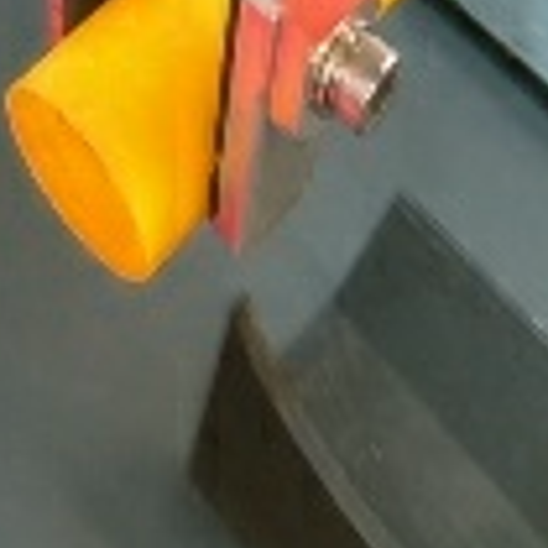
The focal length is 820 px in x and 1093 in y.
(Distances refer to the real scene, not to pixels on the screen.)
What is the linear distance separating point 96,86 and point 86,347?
0.577ft

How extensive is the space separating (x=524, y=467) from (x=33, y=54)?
0.753ft

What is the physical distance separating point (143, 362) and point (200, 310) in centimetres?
2.9

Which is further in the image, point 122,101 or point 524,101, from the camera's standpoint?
point 524,101

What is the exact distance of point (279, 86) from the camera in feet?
0.383

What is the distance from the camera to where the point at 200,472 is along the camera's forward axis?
271mm

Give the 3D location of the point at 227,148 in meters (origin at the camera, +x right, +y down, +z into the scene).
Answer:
(-0.008, -0.014, 0.127)

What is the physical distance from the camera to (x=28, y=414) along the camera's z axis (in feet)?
0.893

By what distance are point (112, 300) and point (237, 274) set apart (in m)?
0.050

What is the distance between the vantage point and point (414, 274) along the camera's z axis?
0.307m

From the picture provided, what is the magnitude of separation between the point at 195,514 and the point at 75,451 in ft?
0.142

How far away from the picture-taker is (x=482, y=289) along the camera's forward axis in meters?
0.300

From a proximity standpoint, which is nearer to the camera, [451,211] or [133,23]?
[133,23]

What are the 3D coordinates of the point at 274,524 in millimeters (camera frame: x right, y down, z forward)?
(-1, 57, 251)

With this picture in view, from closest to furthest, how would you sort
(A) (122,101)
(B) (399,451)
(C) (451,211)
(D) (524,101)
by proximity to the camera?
(A) (122,101) < (B) (399,451) < (C) (451,211) < (D) (524,101)

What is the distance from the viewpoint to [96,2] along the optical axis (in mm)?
142

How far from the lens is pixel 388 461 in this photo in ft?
0.961

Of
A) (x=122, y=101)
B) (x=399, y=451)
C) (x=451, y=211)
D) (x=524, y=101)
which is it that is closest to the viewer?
(x=122, y=101)

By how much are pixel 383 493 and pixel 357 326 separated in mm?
50

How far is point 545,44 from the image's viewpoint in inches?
15.75

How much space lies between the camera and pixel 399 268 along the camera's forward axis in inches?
12.17

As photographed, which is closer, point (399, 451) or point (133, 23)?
point (133, 23)

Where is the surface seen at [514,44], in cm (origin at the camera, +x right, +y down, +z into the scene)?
(10.8, -8.0, 40.4)
